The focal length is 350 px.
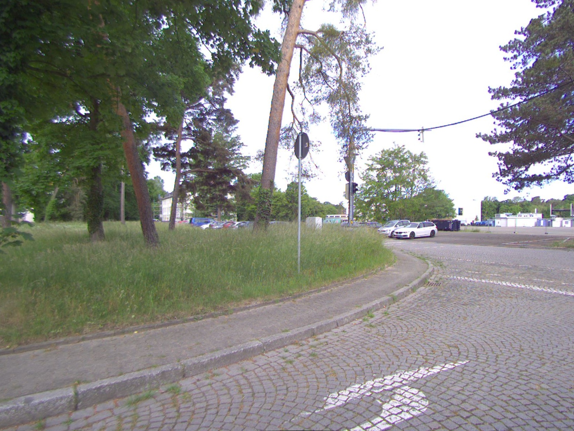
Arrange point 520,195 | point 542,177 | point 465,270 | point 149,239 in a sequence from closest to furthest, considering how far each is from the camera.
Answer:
point 465,270 → point 149,239 → point 542,177 → point 520,195

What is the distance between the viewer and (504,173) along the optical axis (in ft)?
87.8

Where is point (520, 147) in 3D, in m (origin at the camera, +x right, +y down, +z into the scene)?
(17.34, -4.89, 25.52)

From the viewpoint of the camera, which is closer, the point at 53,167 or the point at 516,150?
the point at 53,167

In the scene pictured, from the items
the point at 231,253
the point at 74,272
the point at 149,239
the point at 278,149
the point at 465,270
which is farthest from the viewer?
the point at 278,149

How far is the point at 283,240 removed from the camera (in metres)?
8.69

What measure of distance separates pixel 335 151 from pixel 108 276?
12.4 metres

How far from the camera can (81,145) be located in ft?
51.9

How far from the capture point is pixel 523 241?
22.0 meters

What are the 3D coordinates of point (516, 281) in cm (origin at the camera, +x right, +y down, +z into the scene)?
(580, 159, 863)

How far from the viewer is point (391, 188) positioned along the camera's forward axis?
40.8 metres

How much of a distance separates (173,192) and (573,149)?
30.4m

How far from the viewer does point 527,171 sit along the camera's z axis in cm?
2805

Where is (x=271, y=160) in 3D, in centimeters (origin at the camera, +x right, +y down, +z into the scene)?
(-63, -212, 1435)

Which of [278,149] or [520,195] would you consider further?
[520,195]

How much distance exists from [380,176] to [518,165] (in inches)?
670

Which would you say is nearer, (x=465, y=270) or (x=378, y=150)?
(x=465, y=270)

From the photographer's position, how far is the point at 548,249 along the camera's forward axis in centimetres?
1724

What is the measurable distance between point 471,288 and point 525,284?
160 cm

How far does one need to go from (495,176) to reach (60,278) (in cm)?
3002

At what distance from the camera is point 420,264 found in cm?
1141

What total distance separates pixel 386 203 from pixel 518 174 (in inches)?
575

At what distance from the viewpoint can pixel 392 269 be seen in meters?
10.1
